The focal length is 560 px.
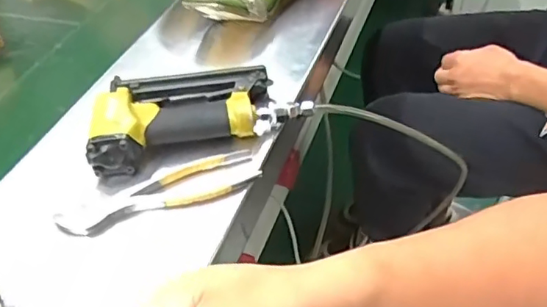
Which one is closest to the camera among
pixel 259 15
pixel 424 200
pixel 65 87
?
pixel 259 15

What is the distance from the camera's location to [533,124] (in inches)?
32.34

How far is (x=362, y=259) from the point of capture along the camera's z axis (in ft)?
1.023

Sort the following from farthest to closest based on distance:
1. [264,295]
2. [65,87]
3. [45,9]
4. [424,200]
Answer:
1. [45,9]
2. [424,200]
3. [65,87]
4. [264,295]

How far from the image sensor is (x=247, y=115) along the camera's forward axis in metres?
0.589

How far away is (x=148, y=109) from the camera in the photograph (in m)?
0.598

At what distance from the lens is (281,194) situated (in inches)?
39.68

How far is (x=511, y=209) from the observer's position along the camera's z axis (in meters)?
0.356

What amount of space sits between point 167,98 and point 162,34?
0.491ft

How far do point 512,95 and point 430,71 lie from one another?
0.823 ft

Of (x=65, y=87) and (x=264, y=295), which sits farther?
(x=65, y=87)

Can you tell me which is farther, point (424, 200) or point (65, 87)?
point (424, 200)

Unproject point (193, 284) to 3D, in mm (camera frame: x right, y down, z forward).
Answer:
(-41, 67, 286)

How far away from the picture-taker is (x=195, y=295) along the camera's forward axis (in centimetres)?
28.2

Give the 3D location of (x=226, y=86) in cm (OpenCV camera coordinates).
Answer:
(-5.4, -7.8, 64.6)

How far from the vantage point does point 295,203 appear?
1074mm

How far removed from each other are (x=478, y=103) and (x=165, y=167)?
547 millimetres

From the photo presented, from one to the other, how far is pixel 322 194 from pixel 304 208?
0.047 metres

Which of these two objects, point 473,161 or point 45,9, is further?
point 45,9

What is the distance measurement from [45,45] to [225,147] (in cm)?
43.0

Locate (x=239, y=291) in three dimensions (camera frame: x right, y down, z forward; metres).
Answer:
(-0.017, 0.070, 0.282)

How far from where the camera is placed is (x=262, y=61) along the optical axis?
2.458ft

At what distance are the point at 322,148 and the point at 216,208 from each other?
48.5 centimetres
